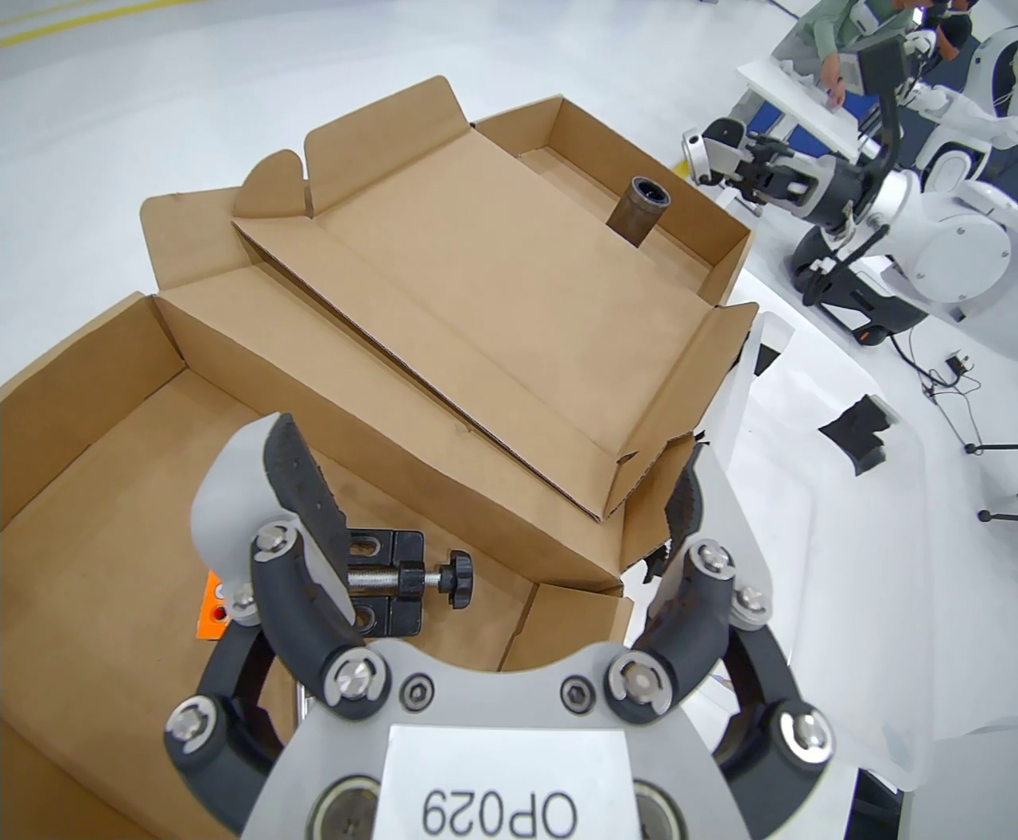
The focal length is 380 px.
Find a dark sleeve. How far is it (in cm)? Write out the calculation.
Pixel: (636, 215)
Edges: (620, 198), (657, 222)
Span in pixels = sqrt((657 - 620)**2 + (222 - 198)**2) = 44 px
Physical span ~ 5.0 cm
Depth = focal length * physical span / span in pixels = 380 * 5.0 / 44 = 43.2 cm
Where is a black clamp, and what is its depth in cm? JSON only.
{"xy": [390, 581], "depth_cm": 20.1}
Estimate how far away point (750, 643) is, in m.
0.077
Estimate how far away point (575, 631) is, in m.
0.210
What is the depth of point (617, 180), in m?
0.520
